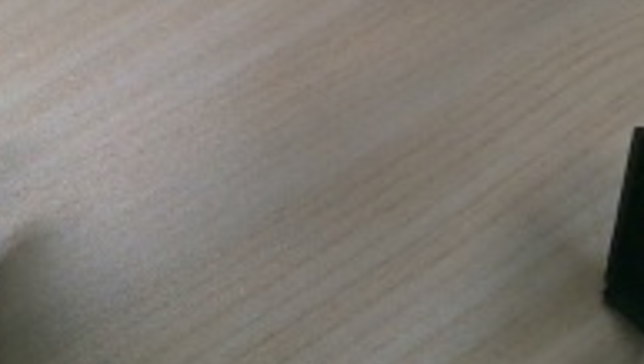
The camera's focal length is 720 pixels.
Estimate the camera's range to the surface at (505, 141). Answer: about 4.6 inches
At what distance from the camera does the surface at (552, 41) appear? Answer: about 4.9 inches
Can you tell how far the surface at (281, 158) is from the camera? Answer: about 4.4 inches
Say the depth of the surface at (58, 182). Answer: about 4.1 inches
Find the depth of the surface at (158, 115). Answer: about 4.4 inches
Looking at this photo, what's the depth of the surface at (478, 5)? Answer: about 4.9 inches
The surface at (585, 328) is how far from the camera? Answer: about 4.2 inches
